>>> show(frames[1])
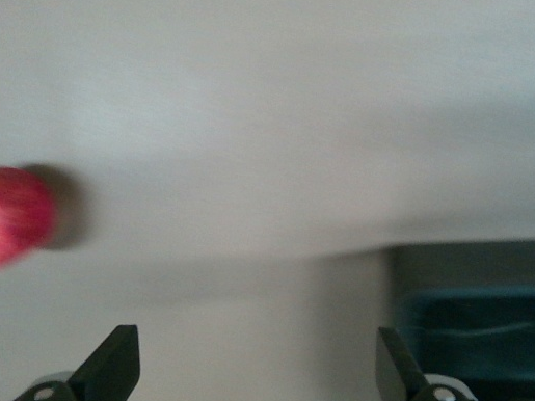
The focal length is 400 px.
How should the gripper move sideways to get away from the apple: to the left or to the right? right
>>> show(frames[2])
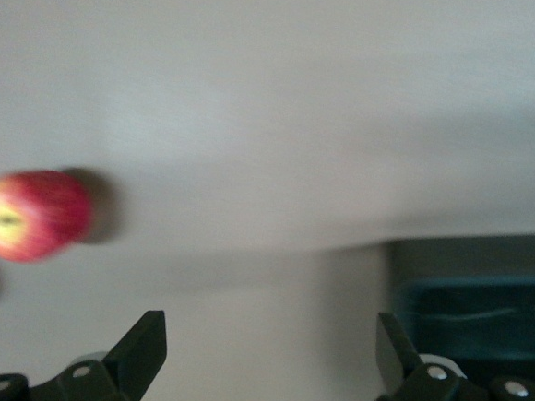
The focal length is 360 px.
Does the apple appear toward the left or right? left
